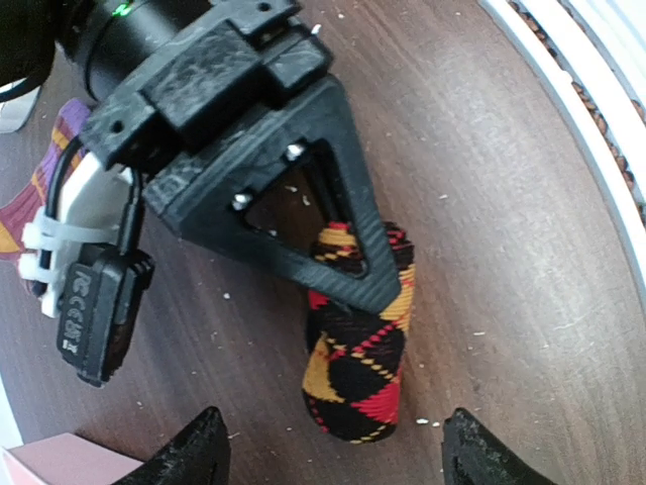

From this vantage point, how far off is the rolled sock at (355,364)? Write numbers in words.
Five inches.
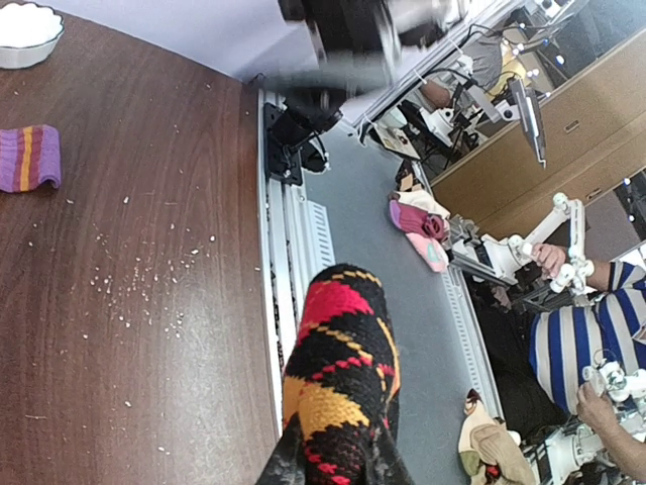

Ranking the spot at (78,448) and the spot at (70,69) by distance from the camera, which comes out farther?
The spot at (70,69).
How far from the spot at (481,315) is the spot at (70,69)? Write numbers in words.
Forty-eight inches.
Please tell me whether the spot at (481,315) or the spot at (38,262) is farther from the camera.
The spot at (481,315).
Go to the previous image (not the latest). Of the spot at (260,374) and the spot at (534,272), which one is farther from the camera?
The spot at (260,374).
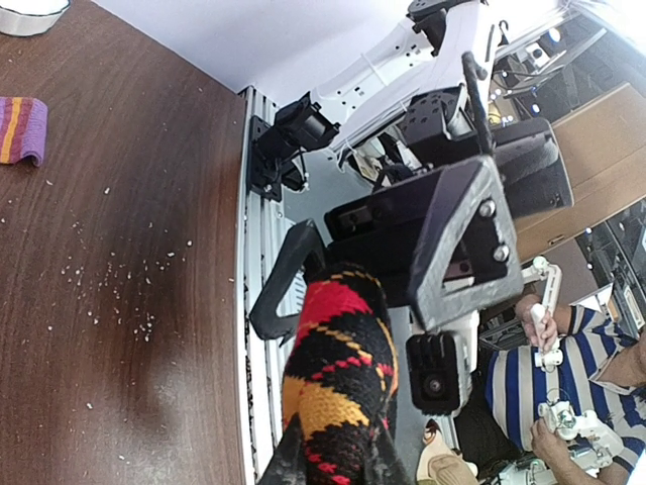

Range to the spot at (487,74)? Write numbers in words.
Twelve inches.
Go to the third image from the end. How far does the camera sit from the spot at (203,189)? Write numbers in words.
Three inches.
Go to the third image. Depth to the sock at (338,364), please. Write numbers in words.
Three inches.
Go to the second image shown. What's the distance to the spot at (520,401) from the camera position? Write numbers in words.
Thirty-one inches.
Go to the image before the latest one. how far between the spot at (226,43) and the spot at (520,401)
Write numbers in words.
Forty-five inches.
